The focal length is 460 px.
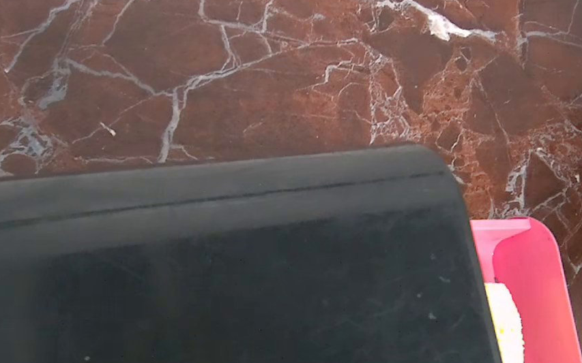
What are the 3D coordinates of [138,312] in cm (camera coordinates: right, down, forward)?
(-3.7, 3.0, 10.7)

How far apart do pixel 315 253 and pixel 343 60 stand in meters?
0.28

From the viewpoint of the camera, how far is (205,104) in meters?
0.34

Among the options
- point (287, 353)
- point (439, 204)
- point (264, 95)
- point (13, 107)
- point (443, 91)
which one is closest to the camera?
point (287, 353)

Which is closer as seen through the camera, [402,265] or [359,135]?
[402,265]

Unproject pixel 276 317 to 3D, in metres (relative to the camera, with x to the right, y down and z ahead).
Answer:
(-0.004, 0.034, 0.115)

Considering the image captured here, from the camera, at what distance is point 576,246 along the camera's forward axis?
382mm

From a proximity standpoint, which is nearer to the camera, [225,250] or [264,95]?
[225,250]

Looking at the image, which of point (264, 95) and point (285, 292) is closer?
point (285, 292)

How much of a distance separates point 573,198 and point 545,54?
0.407ft

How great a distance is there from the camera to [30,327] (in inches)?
3.92

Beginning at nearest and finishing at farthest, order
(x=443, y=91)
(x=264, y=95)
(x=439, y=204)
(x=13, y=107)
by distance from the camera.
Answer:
(x=439, y=204), (x=13, y=107), (x=264, y=95), (x=443, y=91)

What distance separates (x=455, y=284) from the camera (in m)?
0.13

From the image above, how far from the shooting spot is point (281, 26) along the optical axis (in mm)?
375

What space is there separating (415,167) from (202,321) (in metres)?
0.08

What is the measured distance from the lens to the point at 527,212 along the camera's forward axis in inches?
14.96

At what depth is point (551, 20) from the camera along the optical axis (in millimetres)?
453

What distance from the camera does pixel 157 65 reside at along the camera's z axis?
33.8 cm

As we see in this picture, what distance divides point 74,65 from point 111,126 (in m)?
0.05

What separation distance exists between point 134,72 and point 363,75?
0.565 ft

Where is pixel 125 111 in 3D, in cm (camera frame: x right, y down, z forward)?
(-11.3, -4.2, 31.9)

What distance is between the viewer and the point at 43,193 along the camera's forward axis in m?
0.12

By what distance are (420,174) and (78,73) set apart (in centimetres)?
26.2
